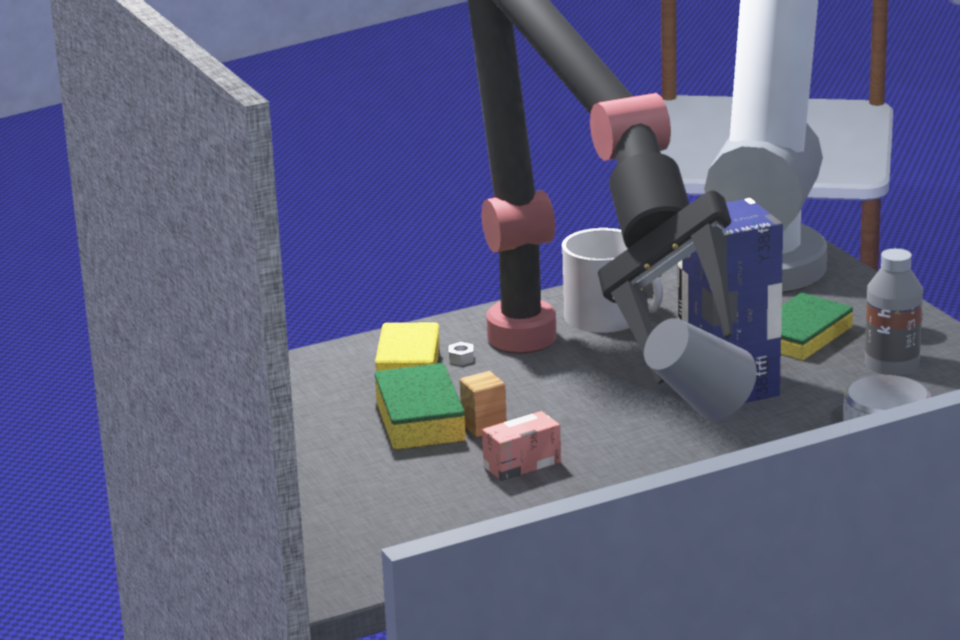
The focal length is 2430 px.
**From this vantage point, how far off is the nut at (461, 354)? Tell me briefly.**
Looks like 2.56 m.

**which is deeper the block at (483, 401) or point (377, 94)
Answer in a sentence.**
Point (377, 94) sits farther back.

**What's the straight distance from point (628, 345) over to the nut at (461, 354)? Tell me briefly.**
Roughly 0.18 m.

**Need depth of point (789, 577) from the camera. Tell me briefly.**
Around 2.00 m.

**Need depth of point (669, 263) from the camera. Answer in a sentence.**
The camera is 2.25 m from point (669, 263).

